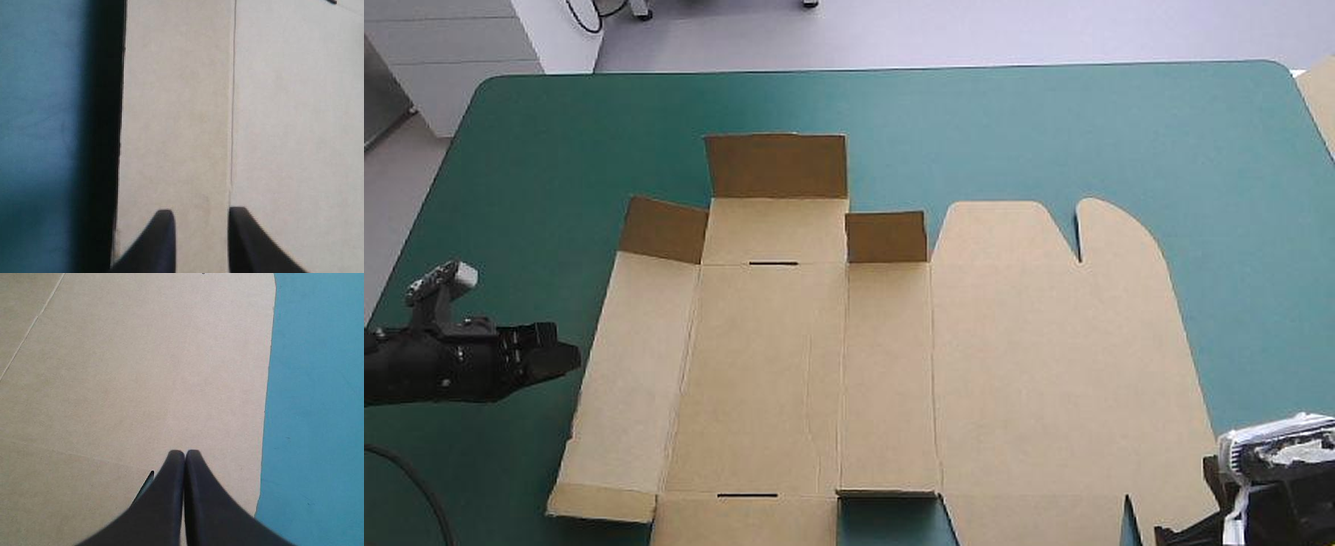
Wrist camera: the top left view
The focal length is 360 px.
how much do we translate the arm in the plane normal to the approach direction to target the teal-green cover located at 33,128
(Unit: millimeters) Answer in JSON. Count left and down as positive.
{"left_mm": 84, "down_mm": -12}
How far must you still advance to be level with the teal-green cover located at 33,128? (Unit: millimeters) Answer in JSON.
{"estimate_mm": 74}
